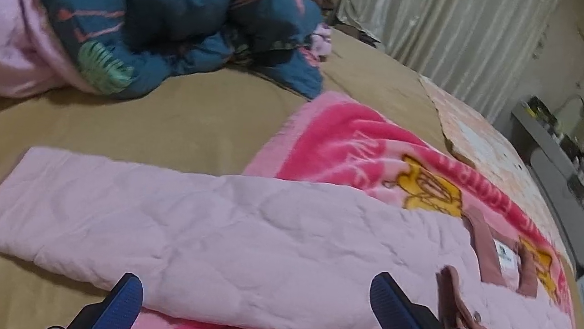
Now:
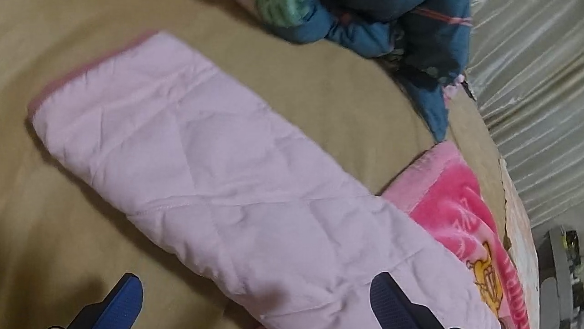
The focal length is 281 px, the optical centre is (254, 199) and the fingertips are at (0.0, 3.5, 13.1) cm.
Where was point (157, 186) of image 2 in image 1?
[40, 238]
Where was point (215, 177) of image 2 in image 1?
[71, 219]
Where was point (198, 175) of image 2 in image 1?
[63, 222]
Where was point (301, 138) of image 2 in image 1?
[136, 168]
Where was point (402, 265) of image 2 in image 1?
[247, 217]
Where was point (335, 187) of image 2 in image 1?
[169, 187]
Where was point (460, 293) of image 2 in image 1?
[343, 212]
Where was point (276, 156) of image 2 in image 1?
[113, 188]
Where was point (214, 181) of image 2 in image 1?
[71, 221]
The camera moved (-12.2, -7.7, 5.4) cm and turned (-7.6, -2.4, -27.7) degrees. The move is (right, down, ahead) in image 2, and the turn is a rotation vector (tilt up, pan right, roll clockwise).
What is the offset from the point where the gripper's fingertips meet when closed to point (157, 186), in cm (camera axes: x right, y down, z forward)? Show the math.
Same point in image 1: (40, 238)
Lens distortion: too large to triangulate
Estimated depth ≈ 15.6 cm
Right of the camera ≈ -5.6 cm
Down from the camera ≈ -0.8 cm
From the fingertips = (right, down, depth) - fingertips = (-5.6, -0.8, 15.6) - (0.0, 3.5, 13.1) = (-5.6, -4.3, 2.5) cm
Would the fingertips close on that exact spot? no
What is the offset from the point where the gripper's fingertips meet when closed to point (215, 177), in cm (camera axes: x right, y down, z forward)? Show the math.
Same point in image 1: (71, 219)
Lens distortion: too large to triangulate
Estimated depth ≈ 17.4 cm
Right of the camera = (x - centre x) * depth / focal length = (215 - 254) * 17.4 / 281 = -2.4 cm
Down from the camera = (y - centre y) * depth / focal length = (177 - 199) * 17.4 / 281 = -1.4 cm
From the fingertips = (right, down, depth) - fingertips = (-2.4, -1.4, 17.4) - (0.0, 3.5, 13.1) = (-2.4, -4.9, 4.3) cm
Would the fingertips close on that exact spot? no
